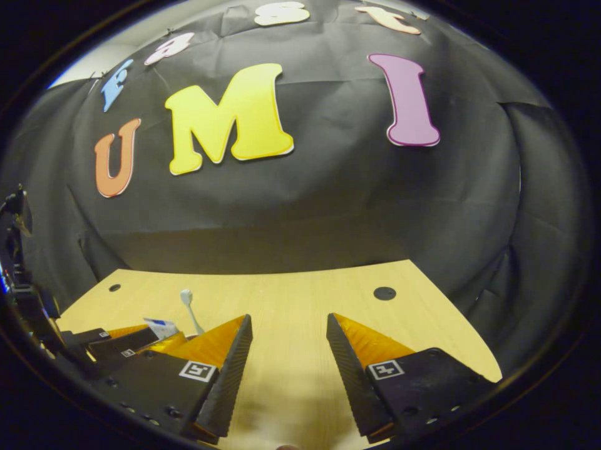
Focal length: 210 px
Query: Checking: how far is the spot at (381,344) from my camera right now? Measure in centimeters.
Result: Close to 8.8 centimeters.
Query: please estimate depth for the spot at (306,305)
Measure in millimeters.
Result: Roughly 385 millimeters from the viewpoint.
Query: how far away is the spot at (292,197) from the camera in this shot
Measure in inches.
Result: 17.0 inches or so.
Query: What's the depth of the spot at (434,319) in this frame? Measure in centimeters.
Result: Approximately 27.5 centimeters.
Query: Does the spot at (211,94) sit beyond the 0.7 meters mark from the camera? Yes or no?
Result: no
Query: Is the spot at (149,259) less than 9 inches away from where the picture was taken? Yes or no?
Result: no
